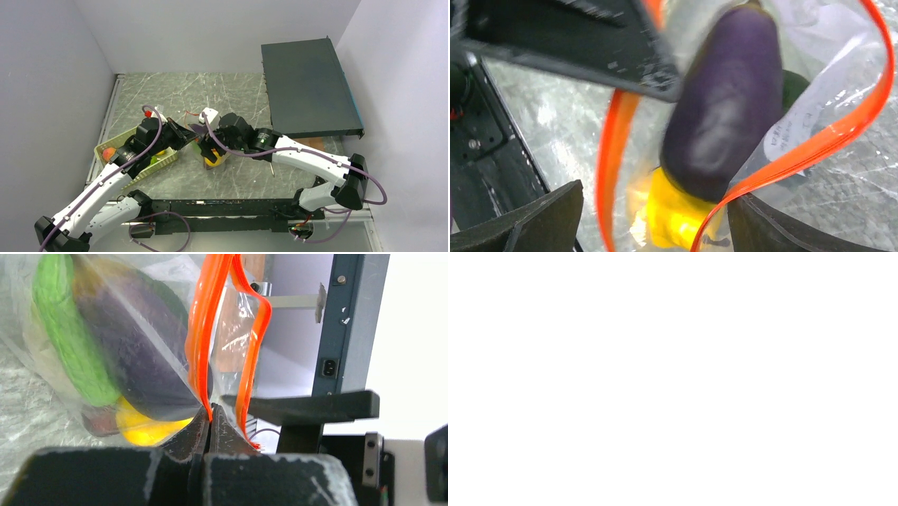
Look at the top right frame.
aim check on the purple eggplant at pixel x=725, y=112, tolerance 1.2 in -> No.
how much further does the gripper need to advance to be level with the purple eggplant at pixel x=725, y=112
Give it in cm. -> 5.4
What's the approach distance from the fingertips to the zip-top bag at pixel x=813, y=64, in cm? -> 22.8
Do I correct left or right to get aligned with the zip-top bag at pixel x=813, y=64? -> right
